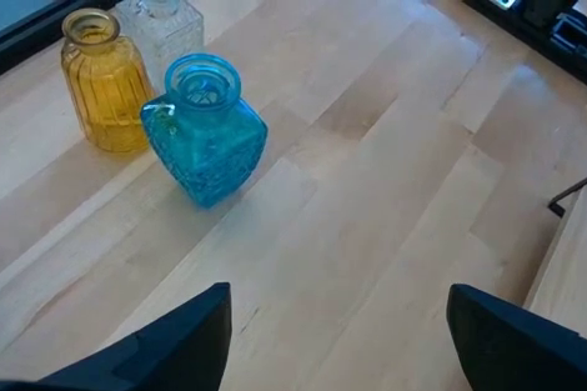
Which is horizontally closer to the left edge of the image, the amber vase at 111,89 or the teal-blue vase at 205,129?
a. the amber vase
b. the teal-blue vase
a. the amber vase

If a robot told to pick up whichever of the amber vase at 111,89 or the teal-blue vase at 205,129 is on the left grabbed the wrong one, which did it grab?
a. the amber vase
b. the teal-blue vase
b. the teal-blue vase

